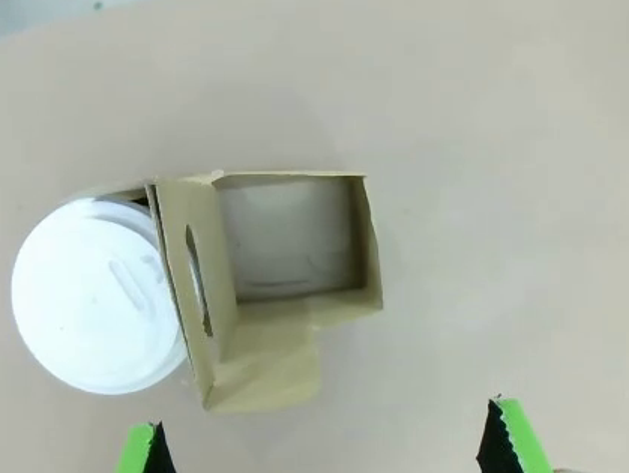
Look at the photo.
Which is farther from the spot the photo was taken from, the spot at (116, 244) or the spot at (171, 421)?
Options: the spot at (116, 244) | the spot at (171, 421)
the spot at (171, 421)

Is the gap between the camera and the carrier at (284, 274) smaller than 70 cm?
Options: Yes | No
Yes

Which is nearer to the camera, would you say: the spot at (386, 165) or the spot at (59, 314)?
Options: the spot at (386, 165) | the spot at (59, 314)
the spot at (59, 314)

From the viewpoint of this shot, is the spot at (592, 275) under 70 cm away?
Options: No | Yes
Yes

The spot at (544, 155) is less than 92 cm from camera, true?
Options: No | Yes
Yes

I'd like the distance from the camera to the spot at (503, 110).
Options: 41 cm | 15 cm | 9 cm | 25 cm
41 cm

